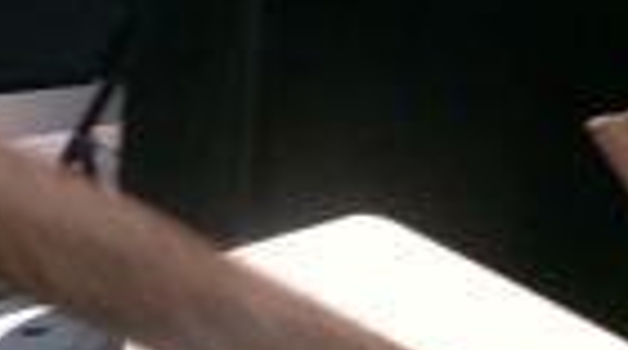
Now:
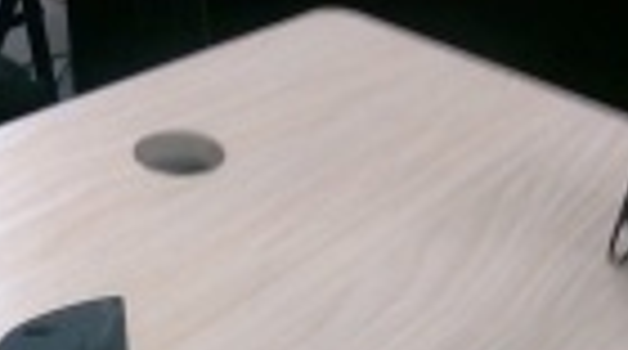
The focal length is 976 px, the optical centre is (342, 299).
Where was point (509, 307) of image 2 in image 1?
out of view
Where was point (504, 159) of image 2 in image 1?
out of view
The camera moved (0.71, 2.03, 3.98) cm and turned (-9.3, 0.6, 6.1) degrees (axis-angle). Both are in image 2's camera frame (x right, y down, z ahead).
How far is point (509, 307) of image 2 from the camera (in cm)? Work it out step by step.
In image 1: out of view, so can't triangulate
Estimated depth ≈ 45.2 cm
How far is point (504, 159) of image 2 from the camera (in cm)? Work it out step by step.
In image 1: out of view, so can't triangulate
Estimated depth ≈ 57.0 cm
